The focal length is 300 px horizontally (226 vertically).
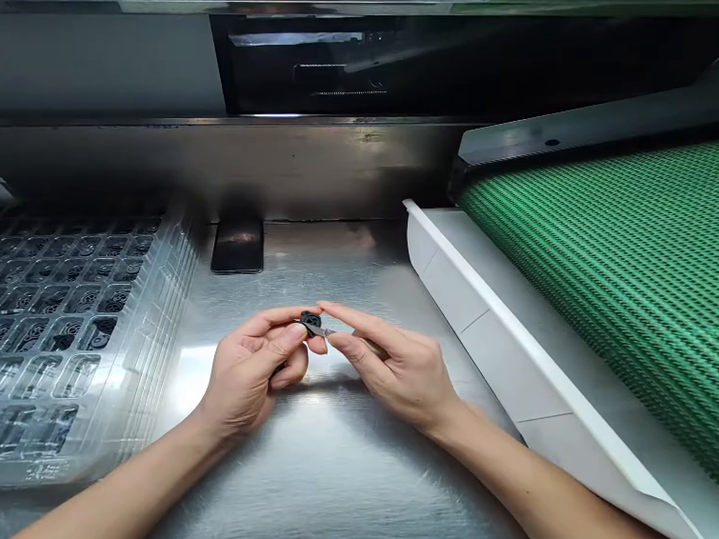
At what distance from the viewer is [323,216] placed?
560 mm

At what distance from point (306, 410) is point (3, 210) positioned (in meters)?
0.559

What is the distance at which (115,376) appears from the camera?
0.710ft

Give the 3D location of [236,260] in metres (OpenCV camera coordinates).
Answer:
(-0.195, -0.020, 0.444)

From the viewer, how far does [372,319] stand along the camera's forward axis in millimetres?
252

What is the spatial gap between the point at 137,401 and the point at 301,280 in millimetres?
274

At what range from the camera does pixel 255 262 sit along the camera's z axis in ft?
1.485

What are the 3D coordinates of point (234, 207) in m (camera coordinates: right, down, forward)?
(-0.234, -0.155, 0.527)

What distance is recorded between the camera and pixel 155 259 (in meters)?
0.328

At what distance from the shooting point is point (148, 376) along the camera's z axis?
251mm

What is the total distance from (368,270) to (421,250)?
0.087 m

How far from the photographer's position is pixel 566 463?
0.275 meters

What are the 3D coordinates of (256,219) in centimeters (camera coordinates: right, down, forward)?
(-19.4, -12.7, 53.5)

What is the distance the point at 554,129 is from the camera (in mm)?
439

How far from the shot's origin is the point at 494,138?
0.434 meters

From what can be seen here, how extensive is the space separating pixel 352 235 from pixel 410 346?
34.8cm

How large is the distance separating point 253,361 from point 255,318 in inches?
2.05
